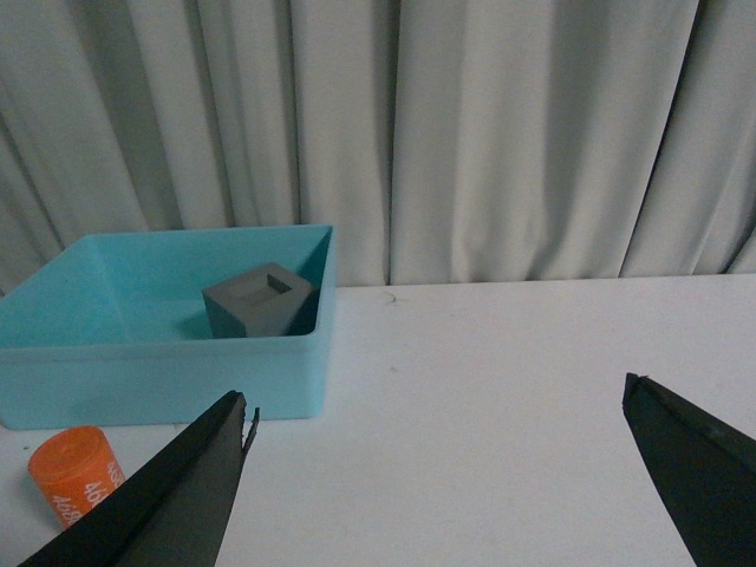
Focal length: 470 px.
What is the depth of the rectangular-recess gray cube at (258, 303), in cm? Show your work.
Physical size ≈ 11.5 cm
Edges: (208, 316), (312, 290)
Apparent size = √((312 − 208)² + (316 − 290)²) = 107 px
Depth = focal length × physical size / apparent size = 470 × 11.5 / 107 = 50.5 cm
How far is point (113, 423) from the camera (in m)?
0.44
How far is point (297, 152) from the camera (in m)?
0.55
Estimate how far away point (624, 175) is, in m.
0.55
